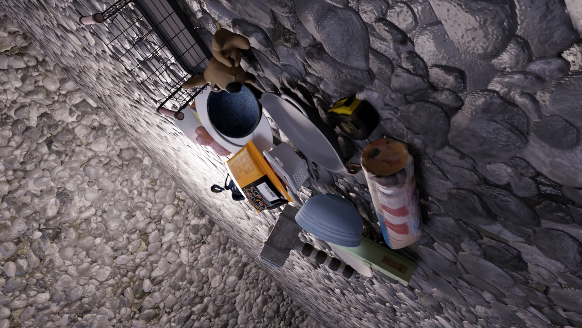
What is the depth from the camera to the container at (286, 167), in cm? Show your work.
Edges: (263, 151), (297, 189)
Physical size parallel to the image plane ≈ 10.9 cm
Apparent size = sqrt((297 - 263)^2 + (189 - 151)^2) = 51 px
Focal length ≈ 420 px
Depth = focal length * physical size / apparent size = 420 * 10.9 / 51 = 89.8 cm
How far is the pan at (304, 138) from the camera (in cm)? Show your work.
Edges: (270, 92), (346, 173)
Physical size parallel to the image plane ≈ 21.2 cm
Apparent size = sqrt((346 - 270)^2 + (173 - 92)^2) = 111 px
Depth = focal length * physical size / apparent size = 420 * 21.2 / 111 = 80.2 cm
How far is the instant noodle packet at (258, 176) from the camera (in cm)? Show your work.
Edges: (237, 152), (276, 208)
Physical size parallel to the image plane ≈ 16.1 cm
Apparent size = sqrt((276 - 237)^2 + (208 - 152)^2) = 68 px
Depth = focal length * physical size / apparent size = 420 * 16.1 / 68 = 99.4 cm
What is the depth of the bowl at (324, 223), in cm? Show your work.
Edges: (300, 207), (362, 236)
Physical size parallel to the image plane ≈ 14.6 cm
Apparent size = sqrt((362 - 300)^2 + (236 - 207)^2) = 68 px
Depth = focal length * physical size / apparent size = 420 * 14.6 / 68 = 90.2 cm
